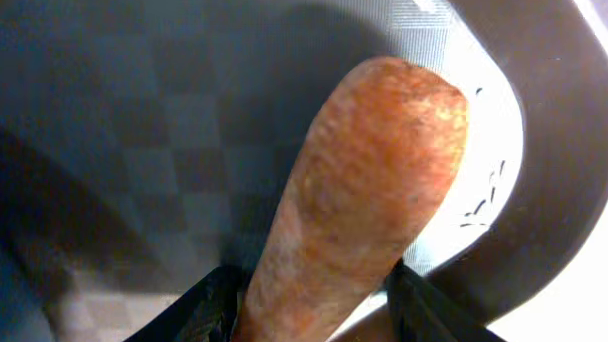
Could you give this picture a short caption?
Orange object up close between dark gripper fingers
Please compute the straight-line distance between the small orange carrot at [371, 177] and the point at [561, 137].
About 4.6 cm.
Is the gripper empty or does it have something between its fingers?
It has an orange, rounded object between its dark fingers.
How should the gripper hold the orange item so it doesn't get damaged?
Grip it gently but firmly around its sides, and lift it slowly so it doesn't slip or get crushed.
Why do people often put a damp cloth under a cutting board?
It keeps the board from sliding around while they chop.
